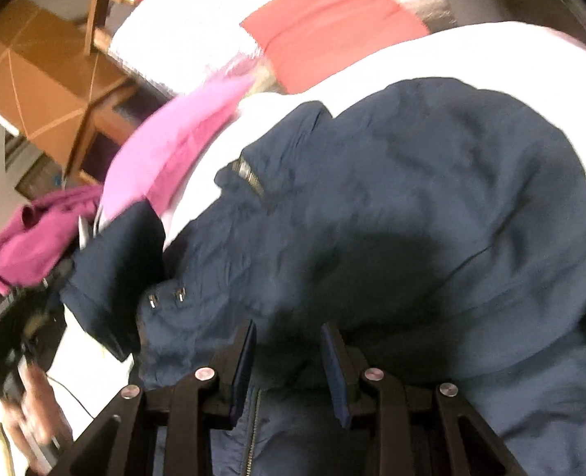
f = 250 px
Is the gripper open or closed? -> Open
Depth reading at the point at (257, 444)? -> about 5.0in
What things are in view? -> A dark navy garment, pink and red items behind it, a white surface and black gripper fingers.
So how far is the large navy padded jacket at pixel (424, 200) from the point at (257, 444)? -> about 7.6in
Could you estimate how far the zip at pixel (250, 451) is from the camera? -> about 5.1in
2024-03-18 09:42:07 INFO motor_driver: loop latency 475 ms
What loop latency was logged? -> 475 ms
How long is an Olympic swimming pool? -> 50 metres
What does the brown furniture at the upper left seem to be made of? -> Wood
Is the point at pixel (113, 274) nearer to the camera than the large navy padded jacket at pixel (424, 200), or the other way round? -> the large navy padded jacket
